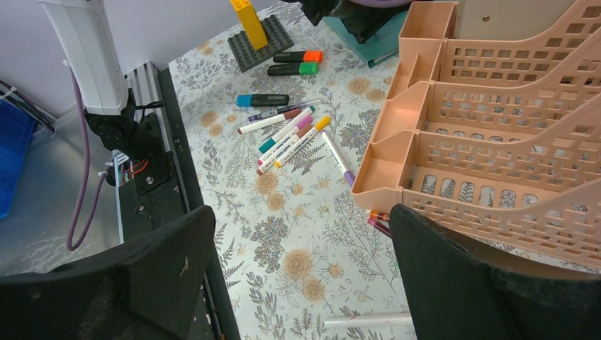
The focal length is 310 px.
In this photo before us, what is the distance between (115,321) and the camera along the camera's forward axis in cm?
7.1

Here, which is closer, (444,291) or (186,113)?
(444,291)

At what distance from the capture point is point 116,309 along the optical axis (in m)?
0.07

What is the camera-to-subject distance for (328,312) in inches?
15.21

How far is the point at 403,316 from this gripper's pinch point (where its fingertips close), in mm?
283

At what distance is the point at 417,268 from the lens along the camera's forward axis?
11.2 cm

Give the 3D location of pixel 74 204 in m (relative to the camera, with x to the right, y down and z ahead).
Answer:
(-0.464, 0.063, 0.615)

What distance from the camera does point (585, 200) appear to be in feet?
0.77

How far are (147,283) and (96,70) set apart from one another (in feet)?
1.51

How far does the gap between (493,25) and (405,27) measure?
0.395 feet

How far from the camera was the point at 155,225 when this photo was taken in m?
0.53

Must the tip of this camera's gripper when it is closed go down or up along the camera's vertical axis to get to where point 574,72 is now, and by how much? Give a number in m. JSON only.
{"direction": "up", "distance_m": 0.124}

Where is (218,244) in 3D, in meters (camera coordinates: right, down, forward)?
(-0.132, 0.110, 0.478)

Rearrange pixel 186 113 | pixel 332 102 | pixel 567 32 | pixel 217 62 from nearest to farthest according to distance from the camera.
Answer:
pixel 567 32
pixel 332 102
pixel 186 113
pixel 217 62

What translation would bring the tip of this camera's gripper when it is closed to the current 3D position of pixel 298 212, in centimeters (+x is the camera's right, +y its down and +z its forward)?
(-0.6, 4.0, 31.5)

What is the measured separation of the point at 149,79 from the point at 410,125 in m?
0.64

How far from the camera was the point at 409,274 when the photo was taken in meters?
0.12

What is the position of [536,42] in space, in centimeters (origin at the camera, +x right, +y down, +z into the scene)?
(29.4, -16.6, 38.2)

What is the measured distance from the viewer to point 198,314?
0.43 m

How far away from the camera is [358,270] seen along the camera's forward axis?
40.0 cm

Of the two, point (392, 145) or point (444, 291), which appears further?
point (392, 145)

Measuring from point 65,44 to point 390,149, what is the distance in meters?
0.45

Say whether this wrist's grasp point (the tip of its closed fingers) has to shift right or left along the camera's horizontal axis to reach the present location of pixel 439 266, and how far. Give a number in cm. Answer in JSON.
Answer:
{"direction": "right", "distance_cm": 4.3}

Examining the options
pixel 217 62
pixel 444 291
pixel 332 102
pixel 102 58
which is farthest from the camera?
pixel 217 62

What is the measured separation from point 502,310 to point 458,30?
0.46m

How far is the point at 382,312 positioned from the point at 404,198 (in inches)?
5.53

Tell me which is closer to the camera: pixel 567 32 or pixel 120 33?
pixel 567 32
